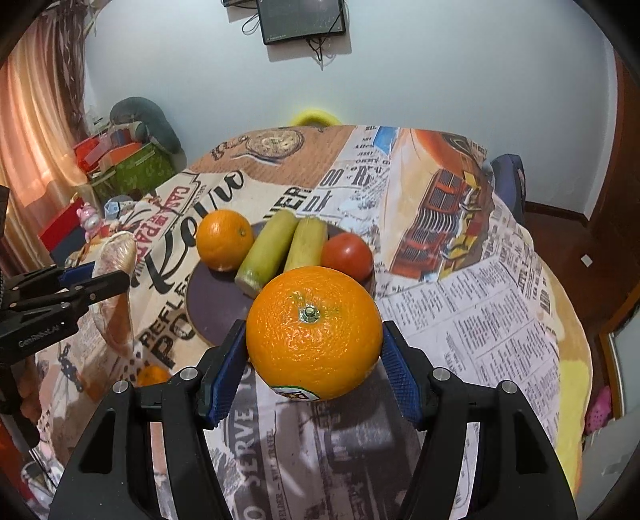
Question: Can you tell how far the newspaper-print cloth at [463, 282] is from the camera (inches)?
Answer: Maybe 8.7 in.

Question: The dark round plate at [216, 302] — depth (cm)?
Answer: 23.9 cm, roughly.

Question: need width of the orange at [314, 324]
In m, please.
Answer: Probably around 0.058 m.

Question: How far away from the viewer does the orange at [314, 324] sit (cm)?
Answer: Roughly 9.2 cm.

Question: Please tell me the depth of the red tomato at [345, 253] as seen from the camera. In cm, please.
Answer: Estimated at 21.4 cm.

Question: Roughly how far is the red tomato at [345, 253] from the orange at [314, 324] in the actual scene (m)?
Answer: Around 0.129 m, point to point.

